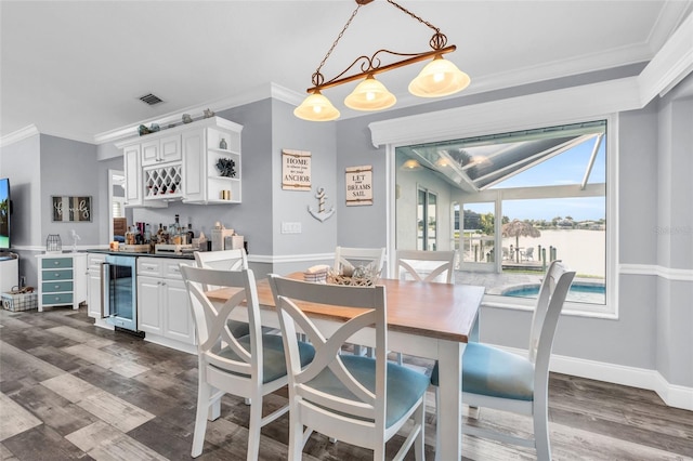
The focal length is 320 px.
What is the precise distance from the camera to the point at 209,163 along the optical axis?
10.8 feet

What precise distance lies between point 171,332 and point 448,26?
354 centimetres

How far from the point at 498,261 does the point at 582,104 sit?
4.94 feet

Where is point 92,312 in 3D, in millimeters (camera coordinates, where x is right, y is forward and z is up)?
(-3086, 3945, -994)

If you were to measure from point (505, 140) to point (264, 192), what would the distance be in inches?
94.5

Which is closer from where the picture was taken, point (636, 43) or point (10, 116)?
point (636, 43)

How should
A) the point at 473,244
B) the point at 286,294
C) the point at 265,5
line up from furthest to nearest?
the point at 473,244 > the point at 265,5 > the point at 286,294

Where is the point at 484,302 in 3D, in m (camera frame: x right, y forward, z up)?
(1.29, 3.04, -0.68)

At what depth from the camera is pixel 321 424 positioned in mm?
1254

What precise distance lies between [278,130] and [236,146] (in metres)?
0.53

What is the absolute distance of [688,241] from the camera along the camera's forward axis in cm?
219

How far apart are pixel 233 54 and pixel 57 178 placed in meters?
4.15

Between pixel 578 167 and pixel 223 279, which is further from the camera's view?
pixel 578 167

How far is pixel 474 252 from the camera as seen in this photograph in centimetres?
336

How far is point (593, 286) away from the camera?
2.75 m

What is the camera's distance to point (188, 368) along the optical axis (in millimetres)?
2754

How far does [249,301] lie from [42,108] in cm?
442

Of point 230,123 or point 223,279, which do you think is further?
point 230,123

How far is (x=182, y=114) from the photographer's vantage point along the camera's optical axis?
3836mm

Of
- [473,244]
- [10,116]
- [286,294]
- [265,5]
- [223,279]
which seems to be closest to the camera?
[286,294]

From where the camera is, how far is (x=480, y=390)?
1428 mm

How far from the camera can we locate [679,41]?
183 centimetres

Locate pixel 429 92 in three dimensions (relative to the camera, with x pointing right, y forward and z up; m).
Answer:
(0.46, 1.79, 0.76)
